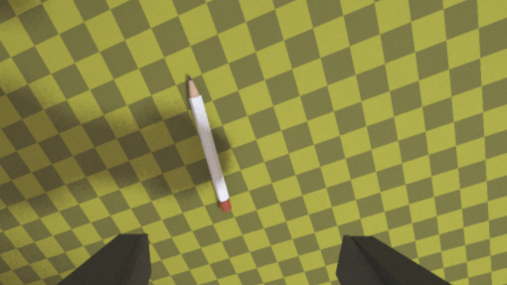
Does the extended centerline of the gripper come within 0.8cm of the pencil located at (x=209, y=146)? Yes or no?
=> No.
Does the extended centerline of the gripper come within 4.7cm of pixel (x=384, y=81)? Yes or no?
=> No.
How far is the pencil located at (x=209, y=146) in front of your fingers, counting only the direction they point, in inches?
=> ~3.4in.
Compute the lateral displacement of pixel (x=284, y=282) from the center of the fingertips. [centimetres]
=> Right by 4.5cm.
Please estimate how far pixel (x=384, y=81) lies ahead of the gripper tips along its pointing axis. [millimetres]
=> ~91mm.
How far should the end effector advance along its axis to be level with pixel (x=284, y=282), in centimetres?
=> ~9.2cm.
